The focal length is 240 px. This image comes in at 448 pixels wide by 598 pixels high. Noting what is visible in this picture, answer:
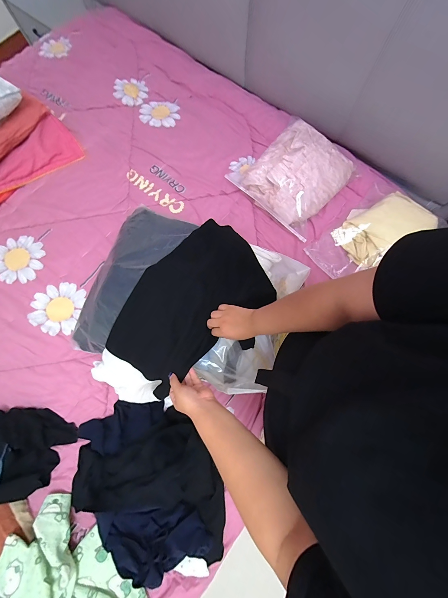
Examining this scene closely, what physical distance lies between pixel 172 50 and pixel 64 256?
0.956 meters

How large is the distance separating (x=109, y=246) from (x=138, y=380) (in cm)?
46.4

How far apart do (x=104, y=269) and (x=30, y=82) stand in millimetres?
930

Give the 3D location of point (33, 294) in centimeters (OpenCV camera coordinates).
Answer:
(-60.6, -1.5, 75.9)

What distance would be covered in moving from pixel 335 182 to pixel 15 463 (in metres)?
1.198

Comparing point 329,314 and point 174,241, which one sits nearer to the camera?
point 329,314

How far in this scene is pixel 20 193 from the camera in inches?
32.71

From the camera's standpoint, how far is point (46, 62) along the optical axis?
978mm

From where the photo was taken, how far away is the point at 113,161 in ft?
2.889

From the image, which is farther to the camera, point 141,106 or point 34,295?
point 141,106

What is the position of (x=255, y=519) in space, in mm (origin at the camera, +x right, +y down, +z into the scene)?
(39, 271, 294)

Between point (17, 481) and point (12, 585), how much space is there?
0.629ft

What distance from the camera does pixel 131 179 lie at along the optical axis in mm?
869

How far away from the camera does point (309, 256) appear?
77.9 cm

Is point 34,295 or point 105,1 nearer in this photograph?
point 34,295

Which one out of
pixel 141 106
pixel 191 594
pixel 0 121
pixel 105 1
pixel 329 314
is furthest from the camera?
pixel 105 1

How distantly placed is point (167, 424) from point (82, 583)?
0.415 m

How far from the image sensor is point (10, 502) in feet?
1.929

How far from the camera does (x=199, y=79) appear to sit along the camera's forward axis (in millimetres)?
954

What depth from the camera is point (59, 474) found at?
64.7 centimetres

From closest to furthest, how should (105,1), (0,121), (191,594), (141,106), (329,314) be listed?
1. (329,314)
2. (191,594)
3. (0,121)
4. (141,106)
5. (105,1)

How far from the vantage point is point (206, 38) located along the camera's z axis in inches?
37.13

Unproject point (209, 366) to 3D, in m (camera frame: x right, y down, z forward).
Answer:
(-0.037, 0.171, 0.607)
